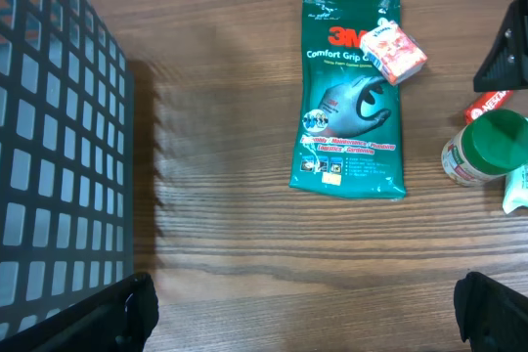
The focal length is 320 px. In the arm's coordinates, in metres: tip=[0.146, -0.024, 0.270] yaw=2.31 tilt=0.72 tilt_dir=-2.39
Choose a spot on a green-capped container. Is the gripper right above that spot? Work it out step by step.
Green-capped container: pixel (491, 148)
Spot straight below the gripper: (313, 269)
Error right in the picture ≈ 0.177 m
Error up in the picture ≈ 0.119 m
Picture right, in the arm's axes = (cos(yaw), sin(yaw)) = (cos(2.31), sin(2.31)) = (-0.674, 0.739)
Picture up, in the arm's axes = (-sin(yaw), cos(yaw)) = (-0.739, -0.674)
Move = error right × picture right + error up × picture up = 0.177 × (-0.674, 0.739) + 0.119 × (-0.739, -0.674) = (-0.207, 0.051) m
Goal = tip + move = (0.146, -0.024) + (-0.207, 0.051) = (-0.061, 0.027) m
Distance to move = √((-0.207)² + 0.051²) = 0.213 m
Lined up (within 0.02 m)? 0.213 ≥ 0.02, so no
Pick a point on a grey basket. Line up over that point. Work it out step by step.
Grey basket: pixel (66, 89)
Spot straight below the gripper: (313, 269)
Error right in the picture ≈ -0.206 m
Error up in the picture ≈ 0.146 m
Picture right, in the arm's axes = (cos(yaw), sin(yaw)) = (cos(2.31), sin(2.31)) = (-0.674, 0.739)
Picture up, in the arm's axes = (-sin(yaw), cos(yaw)) = (-0.739, -0.674)
Move = error right × picture right + error up × picture up = -0.206 × (-0.674, 0.739) + 0.146 × (-0.739, -0.674) = (0.031, -0.251) m
Goal = tip + move = (0.146, -0.024) + (0.031, -0.251) = (0.177, -0.275) m
Distance to move = √(0.031² + (-0.251)²) = 0.253 m
Lined up before the move (within 0.02 m)? 0.253 ≥ 0.02, so no
